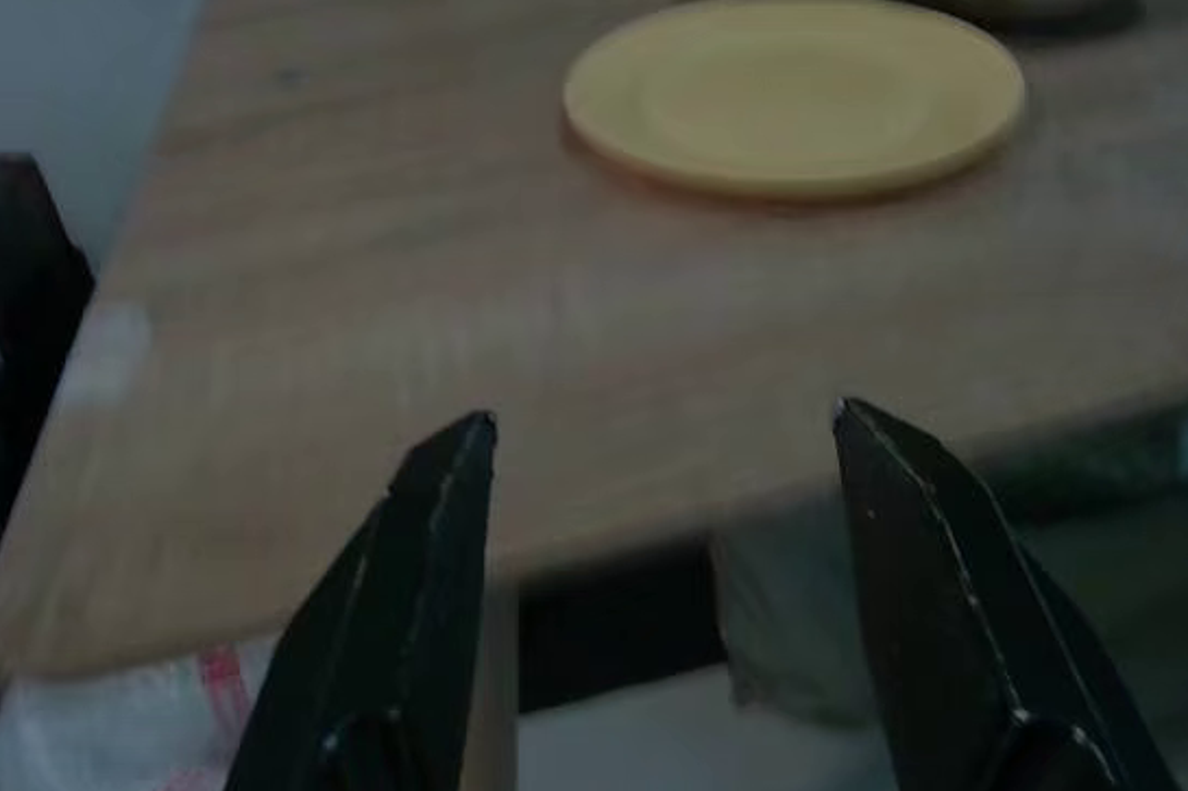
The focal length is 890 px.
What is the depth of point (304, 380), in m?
0.308
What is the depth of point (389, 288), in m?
0.346
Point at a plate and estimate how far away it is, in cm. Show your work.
Location: (940, 92)
Opposite edges: (565, 96), (1023, 96)
Size in pixels = 1023 - 565 = 458 px
True size ≈ 20.9 cm
Distance = focal length * true size / size in pixels = 890 * 20.9 / 458 = 40.6 cm
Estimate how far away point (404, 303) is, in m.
0.338
